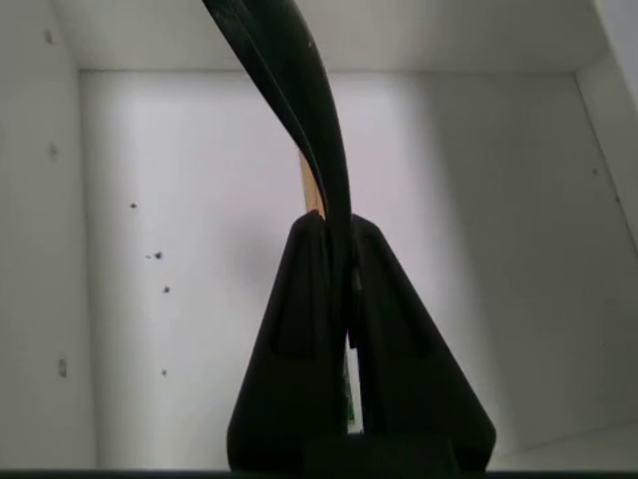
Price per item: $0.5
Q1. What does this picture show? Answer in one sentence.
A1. A dark gripper holds a long, glossy black object, possibly a utensil, above a white surface with raised sides and a few small dark marks.

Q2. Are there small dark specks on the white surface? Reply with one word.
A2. Yes

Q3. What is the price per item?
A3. $0.5 per item

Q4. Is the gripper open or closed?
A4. The gripper is closed around a dark object.

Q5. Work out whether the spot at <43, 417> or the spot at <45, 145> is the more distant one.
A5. The spot at <45, 145> is the more distant one.

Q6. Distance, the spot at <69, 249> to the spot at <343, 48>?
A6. Approximately 21.6 cm.

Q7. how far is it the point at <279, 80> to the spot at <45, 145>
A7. 14.7 cm

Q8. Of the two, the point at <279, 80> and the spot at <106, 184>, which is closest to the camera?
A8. That would be the point at <279, 80>.

